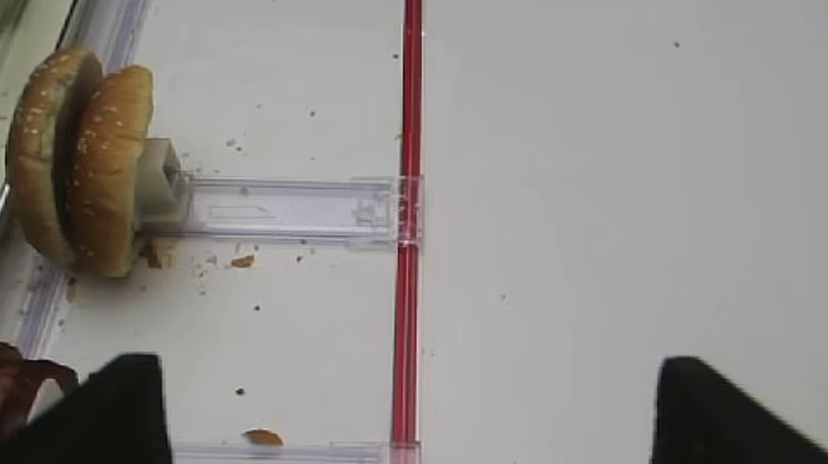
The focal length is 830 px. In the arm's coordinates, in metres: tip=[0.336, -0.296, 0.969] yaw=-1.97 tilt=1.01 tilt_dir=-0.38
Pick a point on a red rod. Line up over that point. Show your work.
Red rod: pixel (410, 248)
Going straight down, the gripper lands: below the picture
Offset right in the picture: about -0.005 m
Offset up in the picture: about 0.168 m
Picture right, in the arm's axes = (cos(yaw), sin(yaw)) = (cos(-1.97), sin(-1.97)) = (-0.389, -0.921)
Picture up, in the arm's axes = (-sin(yaw), cos(yaw)) = (0.921, -0.389)
Move = offset right * picture right + offset up * picture up = -0.005 * (-0.389, -0.921) + 0.168 * (0.921, -0.389) = (0.157, -0.061) m
Goal = tip + move = (0.336, -0.296) + (0.157, -0.061) = (0.493, -0.357) m
Length of the move = sqrt(0.157^2 + (-0.061)^2) = 0.168 m
Already lined up (within 0.02 m)? 0.168 >= 0.02, so no
